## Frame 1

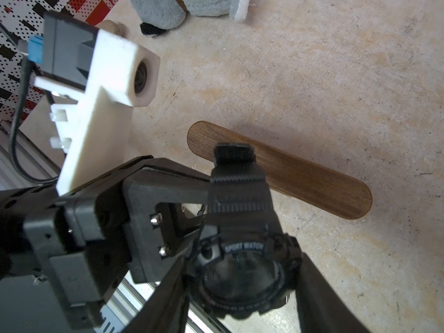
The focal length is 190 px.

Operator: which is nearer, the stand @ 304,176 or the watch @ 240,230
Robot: The watch
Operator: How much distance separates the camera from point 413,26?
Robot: 30.7 centimetres
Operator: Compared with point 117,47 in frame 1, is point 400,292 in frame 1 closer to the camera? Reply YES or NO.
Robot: NO
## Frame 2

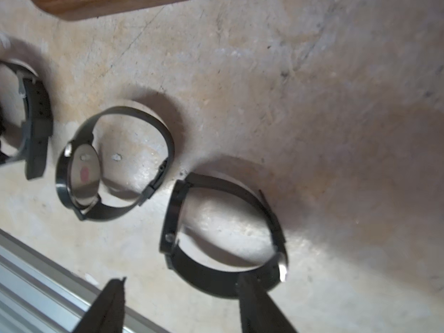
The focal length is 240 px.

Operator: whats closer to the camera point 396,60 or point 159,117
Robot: Point 396,60
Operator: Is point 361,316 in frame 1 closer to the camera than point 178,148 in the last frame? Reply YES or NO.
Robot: NO
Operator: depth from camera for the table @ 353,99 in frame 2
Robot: 13.3 centimetres
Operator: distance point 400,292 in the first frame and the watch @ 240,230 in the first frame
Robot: 34.0 centimetres
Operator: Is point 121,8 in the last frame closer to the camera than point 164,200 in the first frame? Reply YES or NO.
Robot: NO
